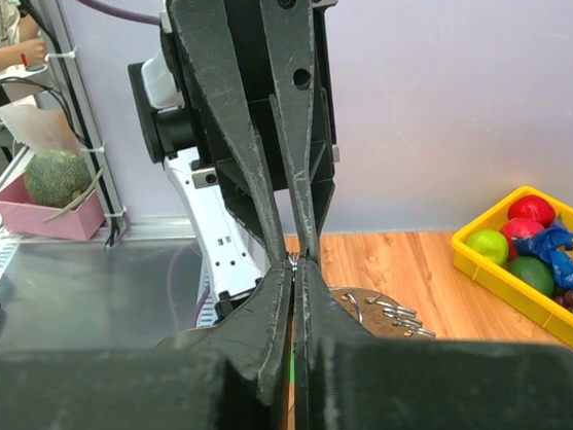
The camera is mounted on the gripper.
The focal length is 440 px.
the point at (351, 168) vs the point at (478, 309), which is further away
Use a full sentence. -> Of the point at (351, 168) and the point at (478, 309), the camera is farther from the point at (351, 168).
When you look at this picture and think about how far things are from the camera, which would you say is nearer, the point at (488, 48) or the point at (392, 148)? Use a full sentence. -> Weighing the point at (488, 48) against the point at (392, 148) for camera distance, the nearer is the point at (488, 48).
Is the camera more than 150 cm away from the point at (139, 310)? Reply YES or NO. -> NO
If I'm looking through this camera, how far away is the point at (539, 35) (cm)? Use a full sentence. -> The point at (539, 35) lies at roughly 65.8 cm from the camera.
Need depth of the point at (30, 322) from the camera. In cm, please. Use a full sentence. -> From the viewpoint of this photo, the point at (30, 322) is 67.7 cm away.
